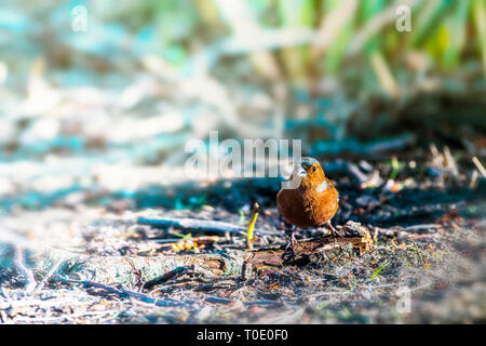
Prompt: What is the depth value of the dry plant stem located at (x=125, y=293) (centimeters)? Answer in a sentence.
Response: The photo places the dry plant stem located at (x=125, y=293) at a depth of 71.8 centimetres.

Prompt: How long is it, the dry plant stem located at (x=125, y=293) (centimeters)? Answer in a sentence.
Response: Measured end to end, the dry plant stem located at (x=125, y=293) is approximately 13.0 centimetres.

